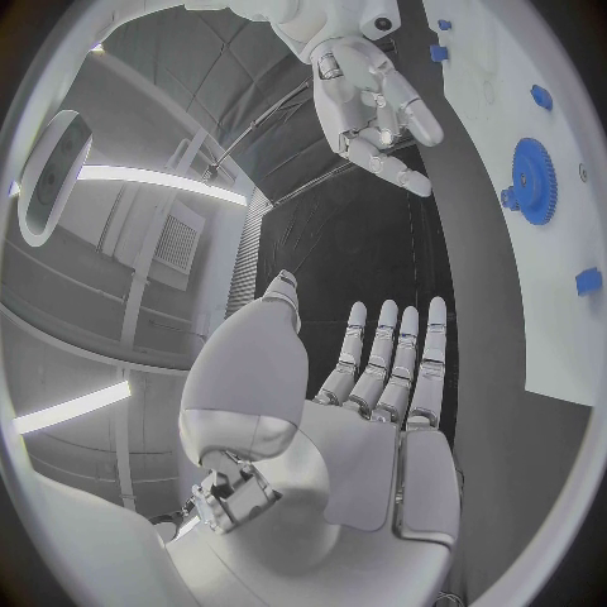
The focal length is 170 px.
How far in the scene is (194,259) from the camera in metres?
2.217

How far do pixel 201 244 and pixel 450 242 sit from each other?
2.813 m

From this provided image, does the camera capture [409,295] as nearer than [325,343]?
Yes

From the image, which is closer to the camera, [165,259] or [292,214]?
[292,214]

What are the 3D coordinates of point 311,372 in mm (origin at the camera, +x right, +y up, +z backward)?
(34, -303, -933)

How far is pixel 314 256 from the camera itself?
41.32 inches

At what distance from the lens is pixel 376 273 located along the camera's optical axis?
771mm

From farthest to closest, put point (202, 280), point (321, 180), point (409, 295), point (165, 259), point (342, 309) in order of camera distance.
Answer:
1. point (202, 280)
2. point (165, 259)
3. point (321, 180)
4. point (342, 309)
5. point (409, 295)

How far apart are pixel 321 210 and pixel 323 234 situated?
14.6 centimetres

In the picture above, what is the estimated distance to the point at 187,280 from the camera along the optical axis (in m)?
2.162

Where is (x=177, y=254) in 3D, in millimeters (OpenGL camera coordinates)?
(-1763, 550, -1963)

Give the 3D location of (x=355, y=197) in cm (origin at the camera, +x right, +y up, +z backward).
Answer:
(28.6, 48.7, -88.9)

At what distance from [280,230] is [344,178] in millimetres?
601

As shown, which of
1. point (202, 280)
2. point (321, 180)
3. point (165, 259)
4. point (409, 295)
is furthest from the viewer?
point (202, 280)

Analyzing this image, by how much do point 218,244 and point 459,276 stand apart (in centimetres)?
284.5

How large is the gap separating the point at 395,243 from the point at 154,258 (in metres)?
2.582

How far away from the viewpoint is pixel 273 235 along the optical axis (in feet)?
4.522

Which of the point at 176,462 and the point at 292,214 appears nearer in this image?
the point at 292,214

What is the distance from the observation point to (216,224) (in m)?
2.345

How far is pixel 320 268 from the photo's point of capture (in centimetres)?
100.3

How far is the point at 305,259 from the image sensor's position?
109.6 centimetres

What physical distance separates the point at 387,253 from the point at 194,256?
2507 mm

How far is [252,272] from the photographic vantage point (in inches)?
65.33
